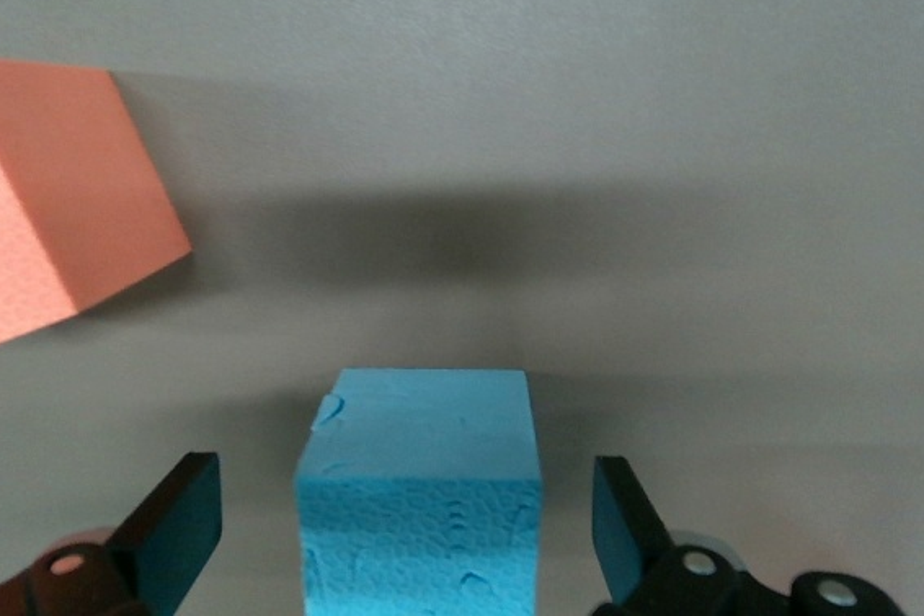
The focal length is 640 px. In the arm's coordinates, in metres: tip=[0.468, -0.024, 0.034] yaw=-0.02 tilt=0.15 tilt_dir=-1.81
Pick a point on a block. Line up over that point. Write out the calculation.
Block: pixel (417, 477)
Going straight down, the gripper lands at: (409, 470)
Error right in the image ~ 0.004 m
Error up in the image ~ 0.008 m
Image right, in the arm's axes = (cos(yaw), sin(yaw)) = (cos(-0.02), sin(-0.02)) = (1.000, -0.020)
Image up, in the arm's axes = (-sin(yaw), cos(yaw)) = (0.020, 1.000)
Move = error right * image right + error up * image up = 0.004 * (1.000, -0.020) + 0.008 * (0.020, 1.000) = (0.004, 0.008) m
New position = tip + move = (0.468, -0.024) + (0.004, 0.008) = (0.472, -0.016) m
Distance to move = sqrt(0.004**2 + 0.008**2) = 0.009 m
Lined up before the move (within 0.02 m)? 0.009 < 0.02, so yes
